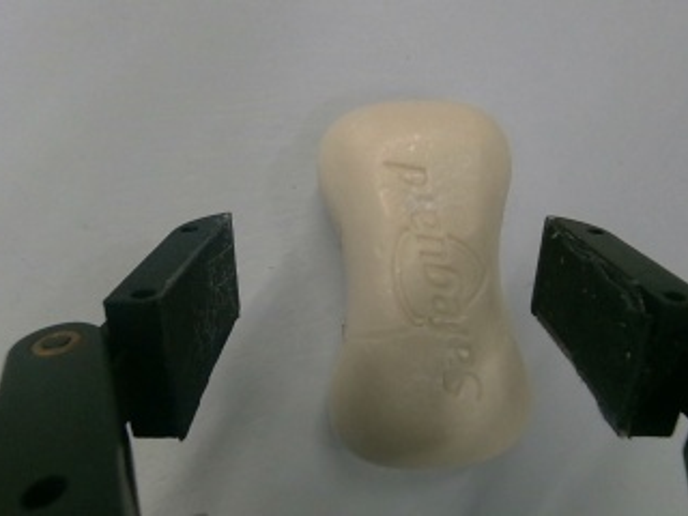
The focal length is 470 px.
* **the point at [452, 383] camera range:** 10.7 centimetres
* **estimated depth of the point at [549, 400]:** 13.8 centimetres
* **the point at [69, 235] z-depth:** 13.9 centimetres
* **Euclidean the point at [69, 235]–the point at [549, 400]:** 15.1 centimetres
